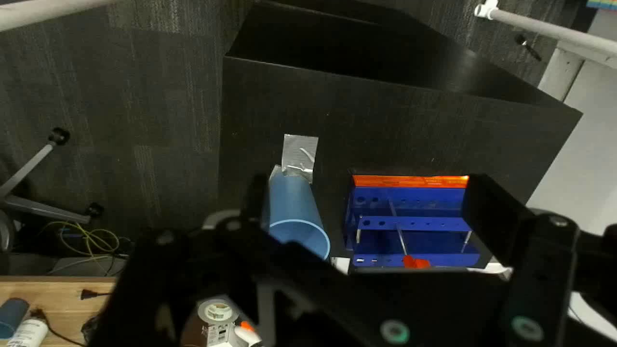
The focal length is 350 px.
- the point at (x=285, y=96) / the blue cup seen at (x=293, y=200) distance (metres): 0.14
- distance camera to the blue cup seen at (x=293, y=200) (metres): 0.46
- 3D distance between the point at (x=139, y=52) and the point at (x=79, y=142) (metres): 0.54
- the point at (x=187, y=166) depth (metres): 1.70
